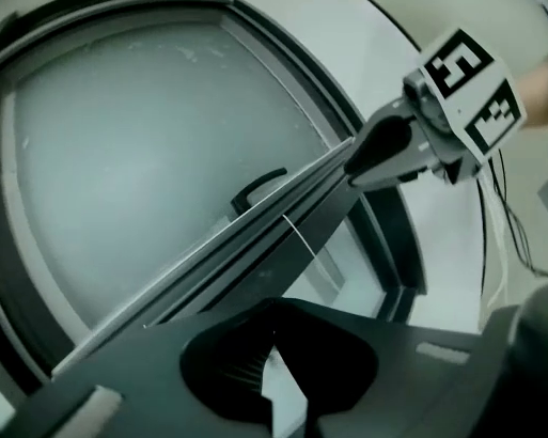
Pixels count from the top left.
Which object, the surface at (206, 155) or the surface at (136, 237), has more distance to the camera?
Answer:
the surface at (206, 155)
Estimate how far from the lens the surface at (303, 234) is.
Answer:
10.9 inches
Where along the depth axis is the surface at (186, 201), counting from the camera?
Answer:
11.1 inches
